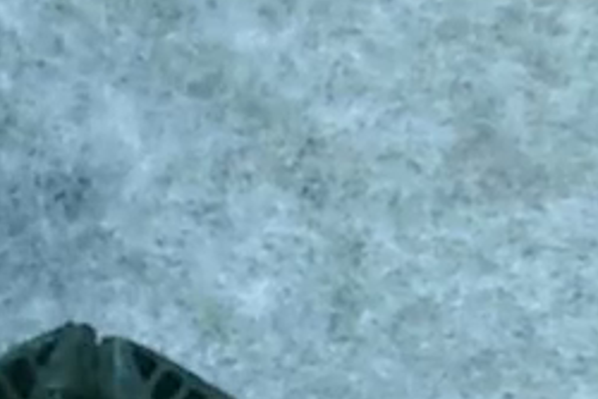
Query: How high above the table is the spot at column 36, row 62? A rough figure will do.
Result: Its height is 0 mm.
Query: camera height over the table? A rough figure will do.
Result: It's 135 mm up.
